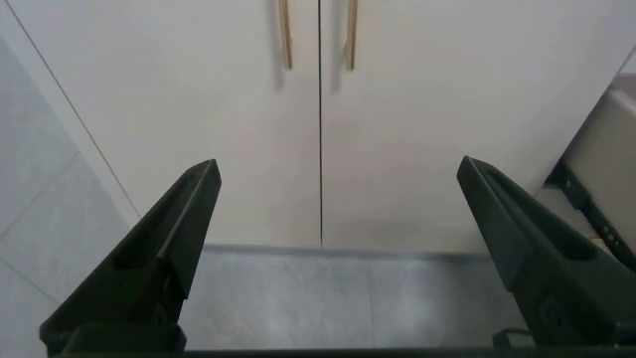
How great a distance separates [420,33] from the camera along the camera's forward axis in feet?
1.26

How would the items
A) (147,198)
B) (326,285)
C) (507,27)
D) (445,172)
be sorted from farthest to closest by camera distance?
1. (326,285)
2. (147,198)
3. (445,172)
4. (507,27)

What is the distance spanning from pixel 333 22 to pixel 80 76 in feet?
1.20

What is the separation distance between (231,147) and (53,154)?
27.7cm

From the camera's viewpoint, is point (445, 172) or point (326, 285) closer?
point (445, 172)

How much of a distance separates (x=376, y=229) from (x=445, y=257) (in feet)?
0.86

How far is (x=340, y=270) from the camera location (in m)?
0.80

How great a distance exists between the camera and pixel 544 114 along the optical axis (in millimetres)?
455

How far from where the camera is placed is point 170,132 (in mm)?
517

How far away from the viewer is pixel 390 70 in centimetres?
42.1

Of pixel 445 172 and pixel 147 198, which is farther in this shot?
pixel 147 198

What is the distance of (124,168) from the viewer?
58.0 cm

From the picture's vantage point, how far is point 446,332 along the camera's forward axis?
0.69 meters

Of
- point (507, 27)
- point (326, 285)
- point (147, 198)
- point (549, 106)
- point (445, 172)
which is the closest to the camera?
point (507, 27)

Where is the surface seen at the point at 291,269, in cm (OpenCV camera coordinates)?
(-5.8, 21.1, 79.8)

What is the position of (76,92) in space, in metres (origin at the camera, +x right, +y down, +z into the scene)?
(-0.357, -0.136, 0.477)

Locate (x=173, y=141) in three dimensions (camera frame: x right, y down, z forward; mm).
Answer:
(-233, -70, 530)

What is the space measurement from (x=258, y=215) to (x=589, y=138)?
56.7 centimetres

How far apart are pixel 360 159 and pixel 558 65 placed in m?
0.29

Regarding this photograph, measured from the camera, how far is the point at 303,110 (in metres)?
0.47

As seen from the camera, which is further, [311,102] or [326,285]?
[326,285]

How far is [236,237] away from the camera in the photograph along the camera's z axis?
709mm

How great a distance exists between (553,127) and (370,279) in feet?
1.61
